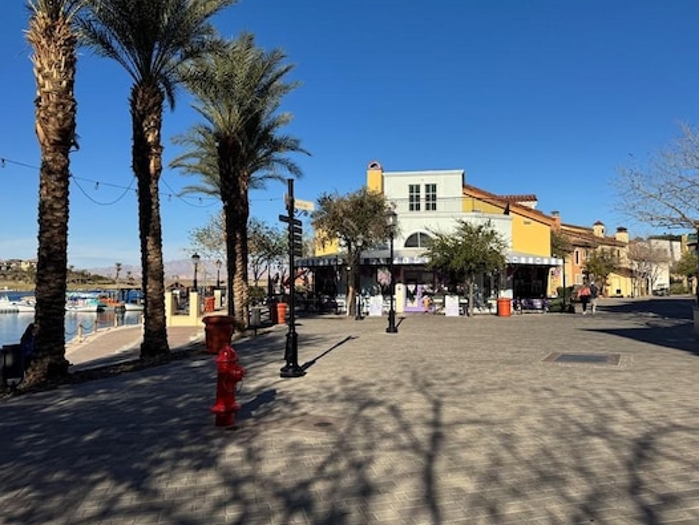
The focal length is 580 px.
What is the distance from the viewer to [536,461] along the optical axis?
5661 millimetres

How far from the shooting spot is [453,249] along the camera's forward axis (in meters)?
27.3

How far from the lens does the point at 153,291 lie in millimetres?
14436

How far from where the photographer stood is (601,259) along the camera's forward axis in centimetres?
5757

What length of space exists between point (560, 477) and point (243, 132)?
18.8 m

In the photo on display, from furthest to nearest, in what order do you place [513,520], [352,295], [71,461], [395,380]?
[352,295] → [395,380] → [71,461] → [513,520]

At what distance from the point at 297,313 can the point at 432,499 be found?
28.6m

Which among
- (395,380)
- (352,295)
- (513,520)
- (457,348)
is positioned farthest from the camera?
(352,295)

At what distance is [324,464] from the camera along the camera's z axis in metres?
5.77

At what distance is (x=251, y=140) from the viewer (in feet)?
74.5

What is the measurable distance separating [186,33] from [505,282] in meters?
23.4

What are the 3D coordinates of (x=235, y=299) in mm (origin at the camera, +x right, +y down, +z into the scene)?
(-3979, 1298, 20716)

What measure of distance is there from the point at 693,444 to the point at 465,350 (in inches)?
352

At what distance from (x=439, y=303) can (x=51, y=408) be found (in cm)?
2451

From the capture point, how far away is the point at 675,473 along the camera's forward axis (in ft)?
17.1

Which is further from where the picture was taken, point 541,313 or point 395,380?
point 541,313

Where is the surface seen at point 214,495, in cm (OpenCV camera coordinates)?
(-113, 196, 504)

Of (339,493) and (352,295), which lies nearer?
(339,493)

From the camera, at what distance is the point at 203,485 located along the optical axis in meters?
5.28

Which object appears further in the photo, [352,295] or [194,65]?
[352,295]

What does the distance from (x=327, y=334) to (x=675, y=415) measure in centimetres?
1322

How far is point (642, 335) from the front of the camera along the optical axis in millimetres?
18658

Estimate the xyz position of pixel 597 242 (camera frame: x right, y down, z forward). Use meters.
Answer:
(29.14, -2.34, 67.49)
